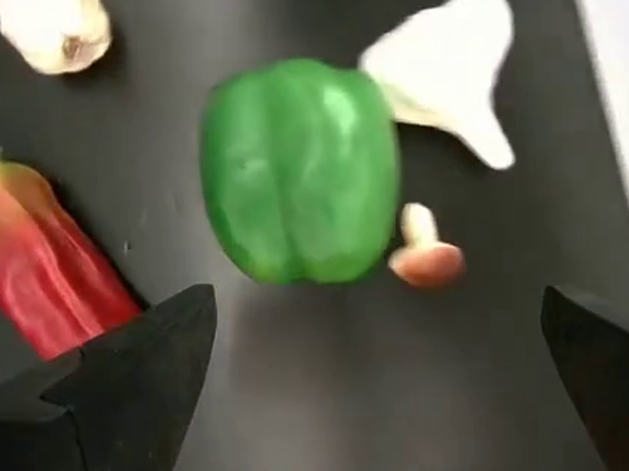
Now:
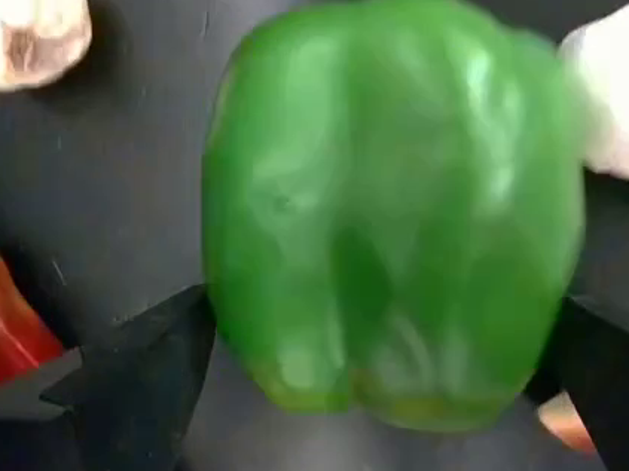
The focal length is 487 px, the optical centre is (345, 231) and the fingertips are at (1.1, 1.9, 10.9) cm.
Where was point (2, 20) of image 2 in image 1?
[62, 31]
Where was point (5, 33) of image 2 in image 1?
[64, 39]
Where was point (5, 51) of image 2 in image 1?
[62, 50]
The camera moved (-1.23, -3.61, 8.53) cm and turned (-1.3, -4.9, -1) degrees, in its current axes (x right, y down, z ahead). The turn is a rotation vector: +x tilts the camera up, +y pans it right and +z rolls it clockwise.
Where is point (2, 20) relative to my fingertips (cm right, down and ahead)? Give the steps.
Match in image 1: (62, 31)
Lens distortion: small
Without the rotation = (62, 31) rotated by (1.3, 4.9, 1) degrees = (116, 23)
Disparity in x = 116 - 2 = 114 px
Pixels from centre = 116 - 345 = -229 px
Depth = (focal length * move right - pixels from centre * move ahead) / disparity = (487 * (-1.23) - (-229) * 8.53) / 114 = (-599.01 - (-1953.37)) / 114 = 1354.36 / 114 = 11.9 cm
Right of the camera = (x - centre x) * depth / focal length = (2 - 345) * 11.9 / 487 = -8.4 cm
Down from the camera = (y - centre y) * depth / focal length = (20 - 231) * 11.9 / 487 = -5.2 cm
From the fingertips = (right, down, depth) - fingertips = (-8.4, -5.2, 11.9) - (1.1, 1.9, 10.9) = (-9.5, -7.1, 1.0) cm
Would the fingertips close on that exact spot? no
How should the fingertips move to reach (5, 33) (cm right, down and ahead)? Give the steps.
Match in image 1: (64, 39)
Lens distortion: small
Without the rotation = (64, 39) rotated by (1.3, 4.9, 1) degrees = (118, 30)
Disparity in x = 118 - 5 = 113 px
Pixels from centre = 118 - 345 = -227 px
Depth = (focal length * move right - pixels from centre * move ahead) / disparity = (487 * (-1.23) - (-227) * 8.53) / 113 = (-599.01 - (-1936.31)) / 113 = 1337.3 / 113 = 11.8 cm
Right of the camera = (x - centre x) * depth / focal length = (5 - 345) * 11.8 / 487 = -8.2 cm
Down from the camera = (y - centre y) * depth / focal length = (33 - 231) * 11.8 / 487 = -4.8 cm
From the fingertips = (right, down, depth) - fingertips = (-8.2, -4.8, 11.8) - (1.1, 1.9, 10.9) = (-9.3, -6.7, 0.9) cm
Would the fingertips close on that exact spot? no
